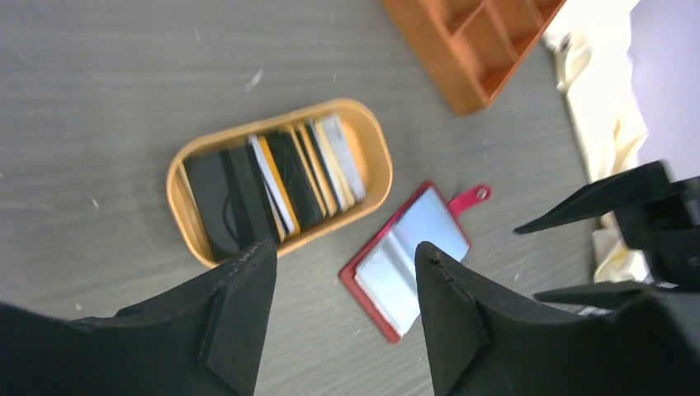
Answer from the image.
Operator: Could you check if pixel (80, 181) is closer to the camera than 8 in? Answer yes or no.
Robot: No.
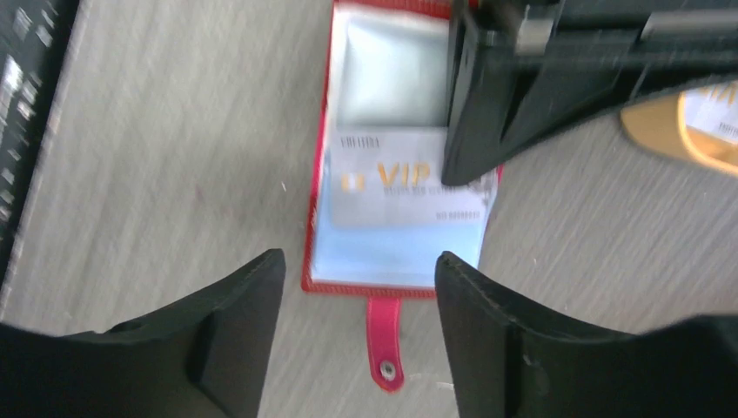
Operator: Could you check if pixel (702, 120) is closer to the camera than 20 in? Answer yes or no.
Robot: Yes.
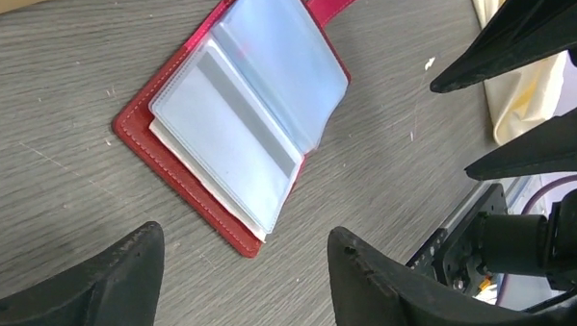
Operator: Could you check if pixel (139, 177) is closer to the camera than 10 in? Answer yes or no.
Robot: Yes.
